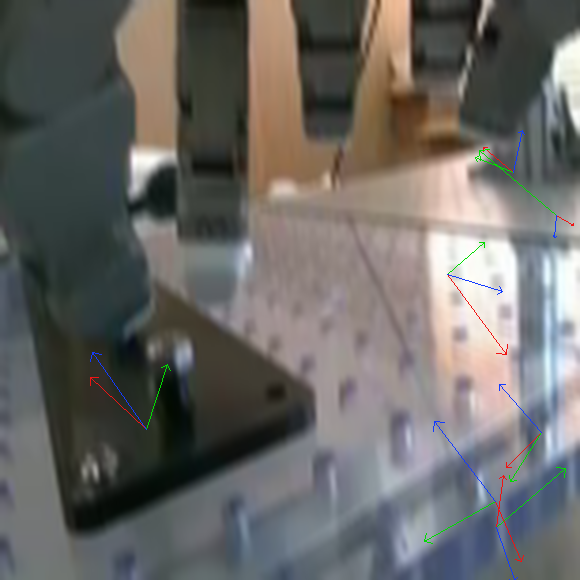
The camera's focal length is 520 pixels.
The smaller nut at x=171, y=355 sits 0.146 metres from the camera.
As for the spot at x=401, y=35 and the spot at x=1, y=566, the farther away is the spot at x=401, y=35.
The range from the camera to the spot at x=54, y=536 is 0.121 metres.
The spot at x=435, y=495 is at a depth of 0.114 metres.
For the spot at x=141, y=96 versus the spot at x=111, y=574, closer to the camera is the spot at x=111, y=574.
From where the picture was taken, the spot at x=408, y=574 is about 0.097 metres away.
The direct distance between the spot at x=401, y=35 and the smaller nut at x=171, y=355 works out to 3.602 metres.
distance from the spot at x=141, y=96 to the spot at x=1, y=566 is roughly 2.666 metres
